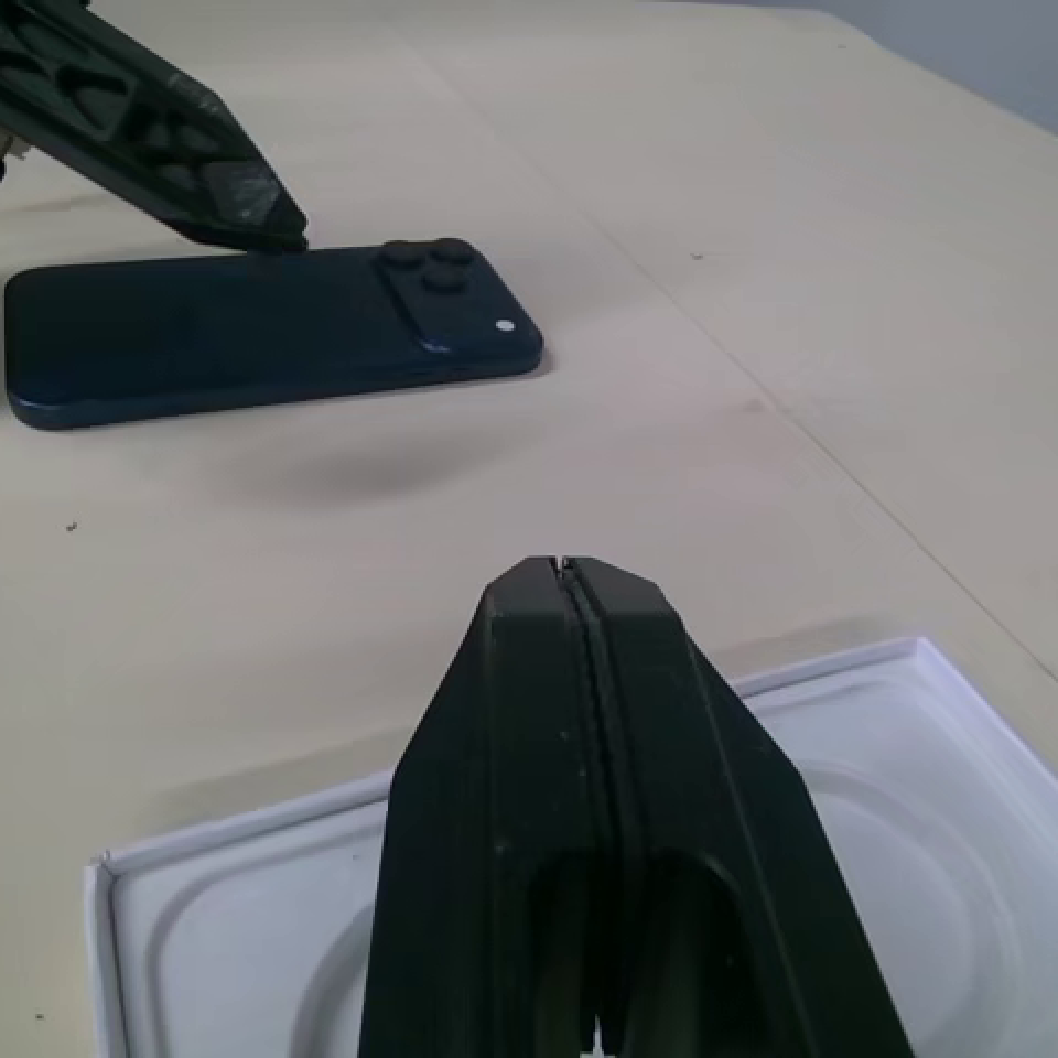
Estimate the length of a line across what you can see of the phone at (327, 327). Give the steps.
Actual size ≈ 15.9 cm
Edges: (4, 352), (523, 312)
Apparent size = √((523 − 4)² + (352 − 312)²) = 521 px
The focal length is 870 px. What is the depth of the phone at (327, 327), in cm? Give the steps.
Depth = focal length × actual size ÷ apparent size = 870 × 15.9 ÷ 521 = 26.6 cm
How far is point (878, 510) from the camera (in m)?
0.270
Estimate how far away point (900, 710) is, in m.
0.211
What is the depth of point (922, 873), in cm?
18.1
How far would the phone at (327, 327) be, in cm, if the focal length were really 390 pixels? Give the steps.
Depth = focal length × actual size ÷ apparent size = 390 × 15.9 ÷ 521 = 11.9 cm
